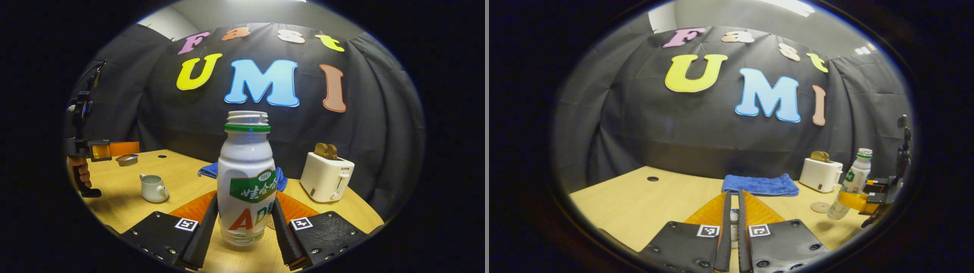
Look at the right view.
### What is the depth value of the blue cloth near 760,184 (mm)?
about 513 millimetres

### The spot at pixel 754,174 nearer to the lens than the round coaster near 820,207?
no

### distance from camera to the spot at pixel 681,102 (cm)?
about 54.9 centimetres

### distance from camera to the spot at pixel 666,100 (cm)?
about 53.4 centimetres

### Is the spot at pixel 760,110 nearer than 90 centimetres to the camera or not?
yes

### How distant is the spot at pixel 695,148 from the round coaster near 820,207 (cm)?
about 63.8 centimetres

